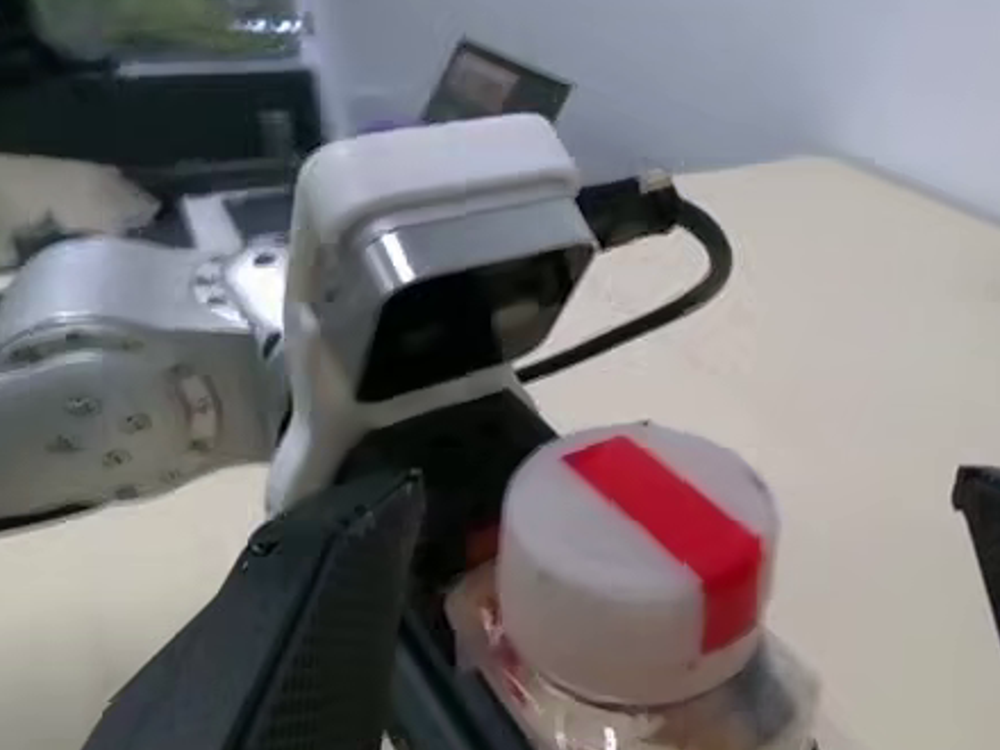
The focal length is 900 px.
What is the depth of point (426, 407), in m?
0.186
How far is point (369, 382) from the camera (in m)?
0.166
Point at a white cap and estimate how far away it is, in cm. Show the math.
Location: (639, 530)
Endpoints: (616, 700), (654, 426)
Apparent span = √((654 - 616)² + (700 - 426)²) = 277 px
Physical span ≈ 4.1 cm
Distance = focal length × physical span / apparent span = 900 × 4.1 / 277 = 13.3 cm
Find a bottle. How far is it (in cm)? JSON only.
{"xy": [614, 632], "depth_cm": 11.6}
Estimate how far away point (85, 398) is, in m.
0.217
